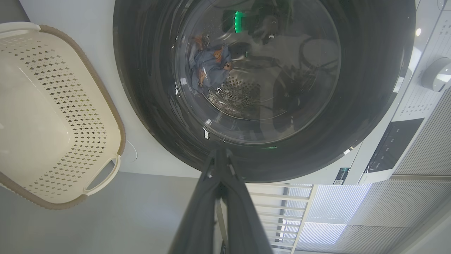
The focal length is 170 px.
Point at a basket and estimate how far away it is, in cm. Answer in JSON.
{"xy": [63, 133], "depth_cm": 41.0}
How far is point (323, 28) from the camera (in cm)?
25.8
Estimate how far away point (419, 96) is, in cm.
28.7
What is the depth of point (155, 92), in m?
0.323
